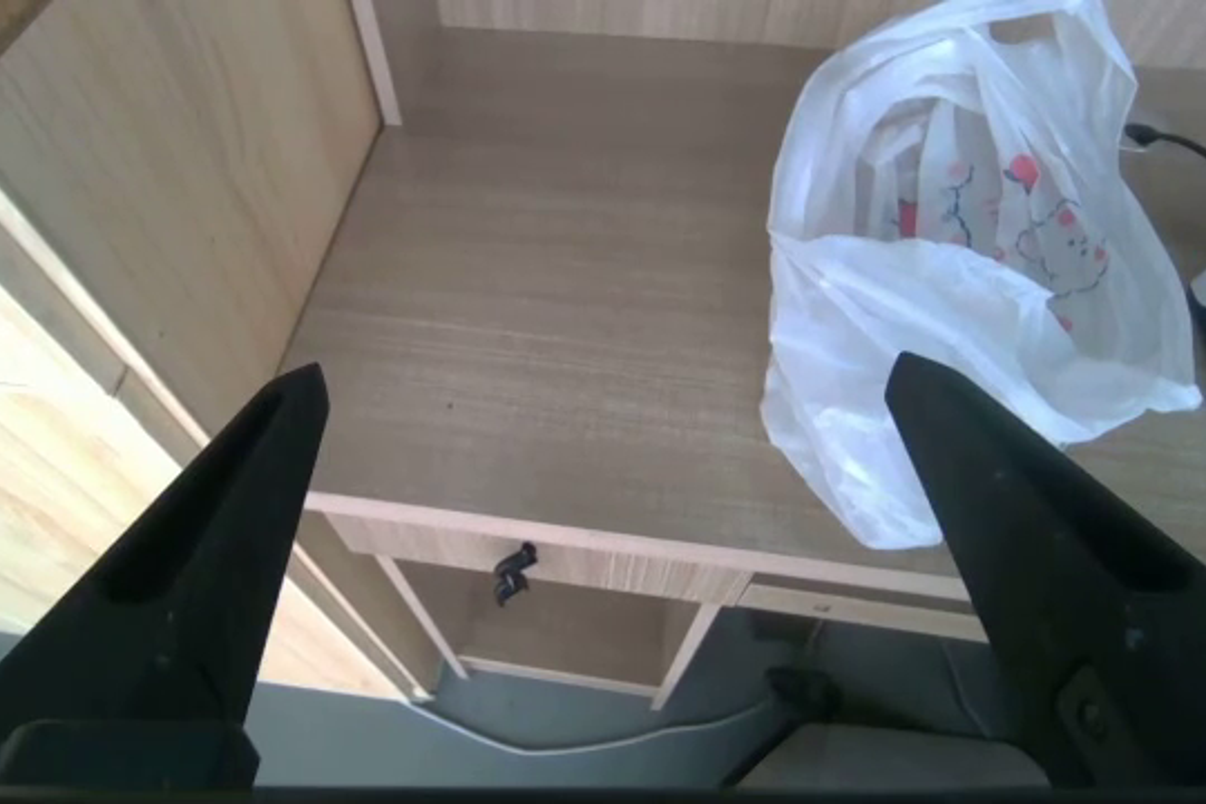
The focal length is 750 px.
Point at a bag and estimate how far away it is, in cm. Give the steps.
Position in the image: (970, 255)
Opposite edges: (770, 312), (1149, 224)
Size in the image = sqrt((1149 - 770)^2 + (312 - 224)^2) = 389 px
Physical size ≈ 20.1 cm
Depth = focal length * physical size / size in the image = 750 * 20.1 / 389 = 38.8 cm
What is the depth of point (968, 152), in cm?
51.5
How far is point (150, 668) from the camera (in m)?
0.075
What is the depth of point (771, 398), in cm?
39.6
